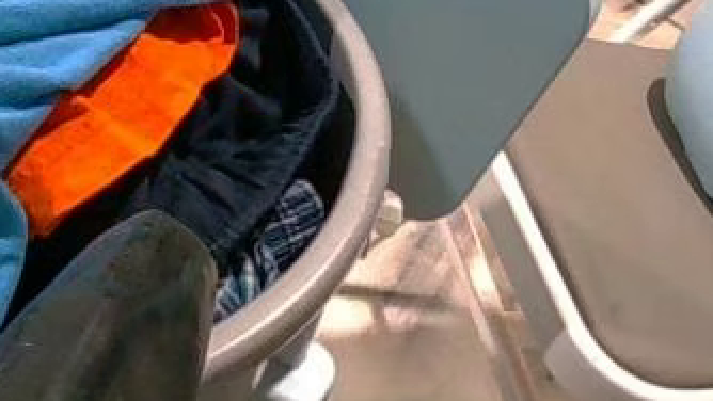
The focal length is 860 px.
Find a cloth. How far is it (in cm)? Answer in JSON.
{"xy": [107, 124], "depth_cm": 26.2}
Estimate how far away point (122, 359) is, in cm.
7.3
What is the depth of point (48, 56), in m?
0.255
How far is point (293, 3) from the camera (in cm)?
40.6
